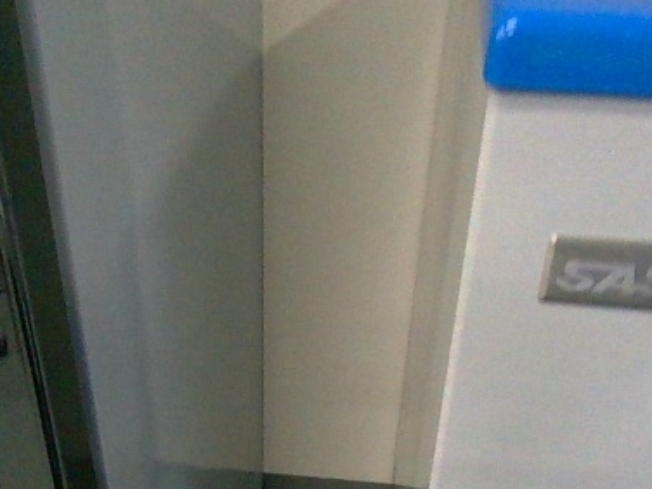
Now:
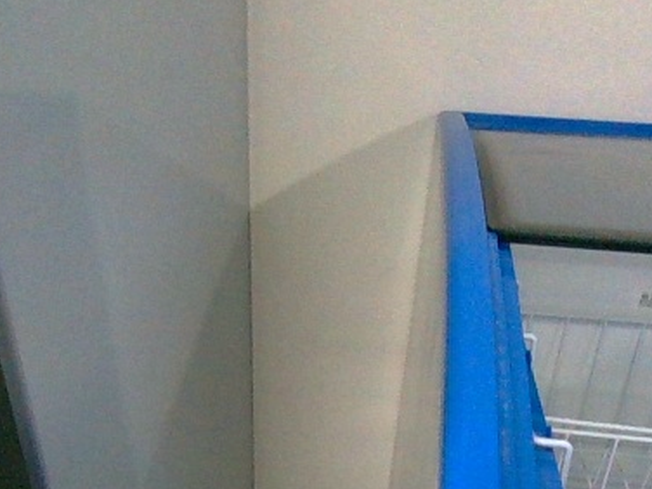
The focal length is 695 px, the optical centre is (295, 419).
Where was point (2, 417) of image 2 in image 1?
[47, 246]
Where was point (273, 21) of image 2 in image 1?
out of view
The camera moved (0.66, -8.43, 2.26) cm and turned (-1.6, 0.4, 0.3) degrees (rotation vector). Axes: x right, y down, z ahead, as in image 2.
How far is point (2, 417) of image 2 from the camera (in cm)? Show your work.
Same point in image 1: (47, 246)
Lens distortion: small
Corrected for the turn = (47, 246) rotated by (1.6, -0.4, -0.3) degrees = (39, 226)
Disparity in y = 226 - 417 = -191 px
Pixels from centre = 226 - 419 = -193 px
Depth = (focal length * move down - pixels from centre * move ahead) / disparity = (695 * (-8.43) - (-193) * 2.26) / (-191) = (-5858.85 - (-436.18)) / (-191) = -5422.67 / (-191) = 28.4 cm
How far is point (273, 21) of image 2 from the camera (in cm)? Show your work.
Same point in image 1: out of view, so can't triangulate
Depth by eye ~ 67.2 cm
